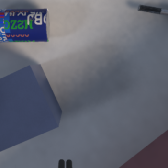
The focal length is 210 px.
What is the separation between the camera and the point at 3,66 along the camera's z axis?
7.39 inches

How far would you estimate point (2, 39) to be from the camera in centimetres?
16.7

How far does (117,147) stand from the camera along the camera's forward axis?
20.1cm

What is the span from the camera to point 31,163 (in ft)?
0.651

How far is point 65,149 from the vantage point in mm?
198

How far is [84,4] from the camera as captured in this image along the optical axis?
0.610 feet

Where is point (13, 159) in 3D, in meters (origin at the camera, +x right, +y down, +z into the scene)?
(-0.067, 0.072, 0.197)

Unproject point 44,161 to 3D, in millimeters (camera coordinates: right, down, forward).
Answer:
(-38, 74, 199)

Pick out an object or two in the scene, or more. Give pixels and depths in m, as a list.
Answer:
- cube (18, 106): 0.145 m
- bolt (164, 12): 0.182 m
- battery (16, 25): 0.160 m

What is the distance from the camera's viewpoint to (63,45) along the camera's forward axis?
0.189 meters

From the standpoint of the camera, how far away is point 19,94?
14.4cm
